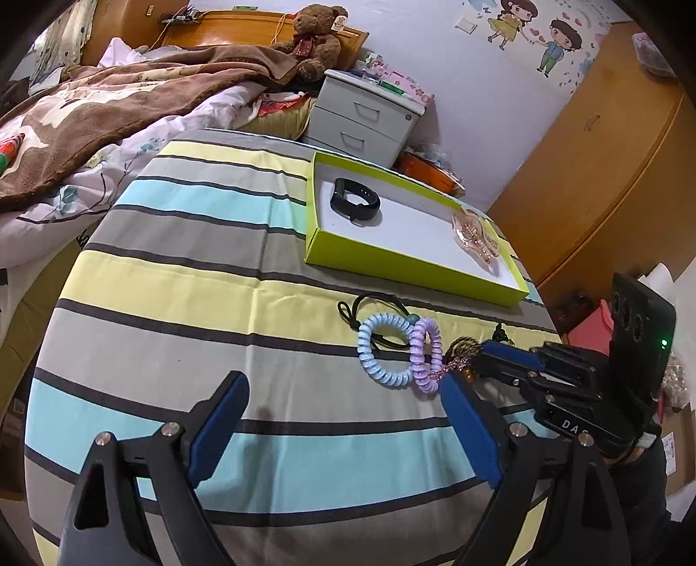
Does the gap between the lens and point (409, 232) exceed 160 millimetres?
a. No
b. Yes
b. Yes
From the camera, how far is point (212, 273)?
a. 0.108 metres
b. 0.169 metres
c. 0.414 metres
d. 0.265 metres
b. 0.169 metres
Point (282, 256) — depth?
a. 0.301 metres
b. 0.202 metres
b. 0.202 metres
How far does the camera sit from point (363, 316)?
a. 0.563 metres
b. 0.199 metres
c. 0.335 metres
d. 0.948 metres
b. 0.199 metres
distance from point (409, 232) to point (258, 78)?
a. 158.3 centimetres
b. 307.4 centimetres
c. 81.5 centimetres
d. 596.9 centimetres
c. 81.5 centimetres
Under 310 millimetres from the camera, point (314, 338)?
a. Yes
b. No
a. Yes
